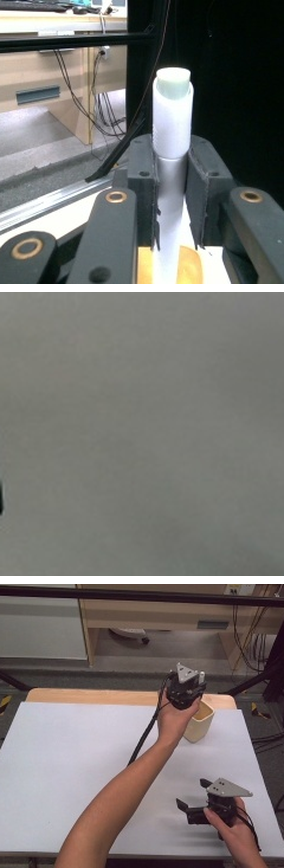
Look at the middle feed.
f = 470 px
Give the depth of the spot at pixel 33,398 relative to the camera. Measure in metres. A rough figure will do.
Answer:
I'd estimate 0.21 metres.
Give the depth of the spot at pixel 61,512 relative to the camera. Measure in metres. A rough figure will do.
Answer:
I'd estimate 0.17 metres.
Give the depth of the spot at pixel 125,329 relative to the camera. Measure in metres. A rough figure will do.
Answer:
I'd estimate 0.23 metres.
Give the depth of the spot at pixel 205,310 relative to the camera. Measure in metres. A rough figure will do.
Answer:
I'd estimate 0.23 metres.
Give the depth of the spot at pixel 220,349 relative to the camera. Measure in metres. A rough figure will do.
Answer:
I'd estimate 0.21 metres.
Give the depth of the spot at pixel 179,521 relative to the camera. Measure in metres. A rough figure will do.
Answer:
I'd estimate 0.16 metres.
